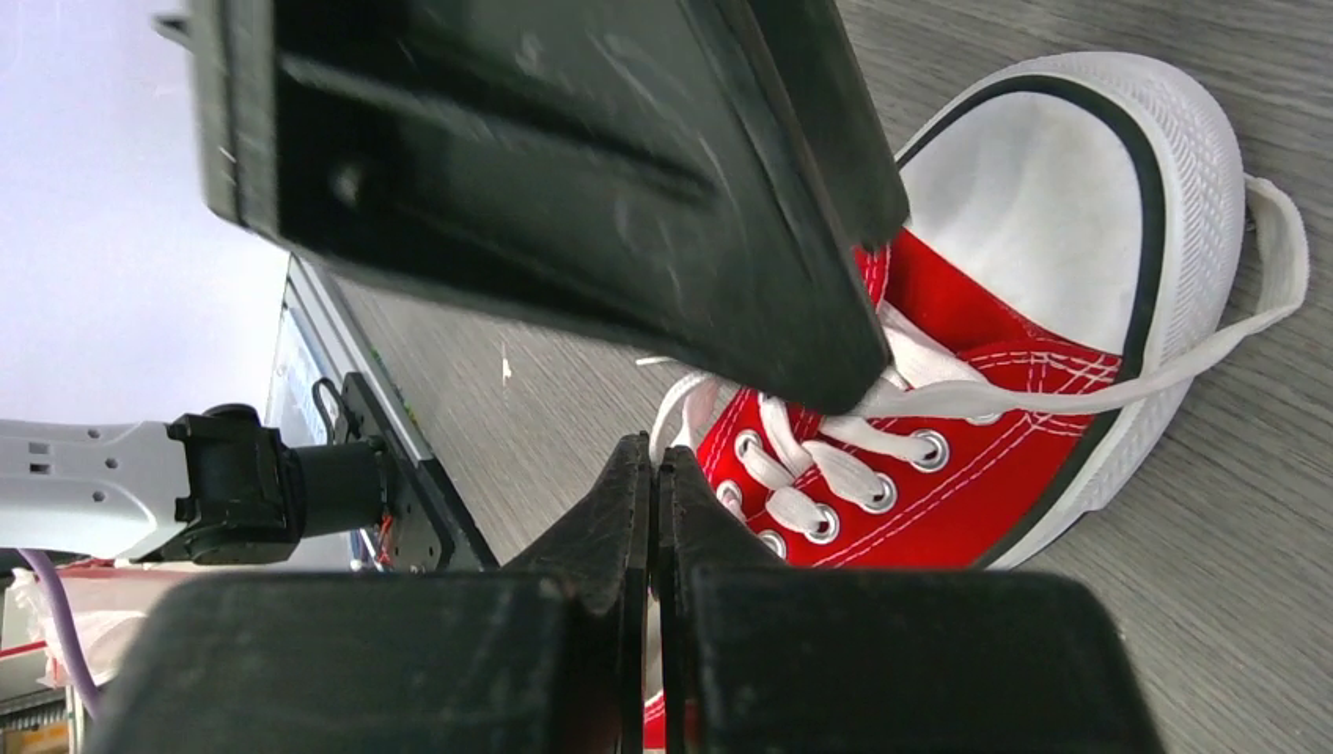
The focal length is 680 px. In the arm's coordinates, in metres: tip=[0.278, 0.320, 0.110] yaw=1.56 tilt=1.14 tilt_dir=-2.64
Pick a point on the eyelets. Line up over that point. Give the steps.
Eyelets: pixel (928, 453)
Going straight down, the gripper lands at: (780, 447)
Error right in the image ≈ 0.038 m
Error up in the image ≈ 0.000 m
Image right, in the arm's axes = (cos(yaw), sin(yaw)) = (cos(1.56), sin(1.56)) = (0.011, 1.000)
Image up, in the arm's axes = (-sin(yaw), cos(yaw)) = (-1.000, 0.011)
Move = error right × image right + error up × image up = 0.038 × (0.011, 1.000) + 0.000 × (-1.000, 0.011) = (0.000, 0.038) m
New position = tip + move = (0.278, 0.320) + (0.000, 0.038) = (0.278, 0.358) m
Distance to move = √(0.000² + 0.038²) = 0.038 m
Lined up before moving (within 0.02 m)? 0.038 ≥ 0.02, so no
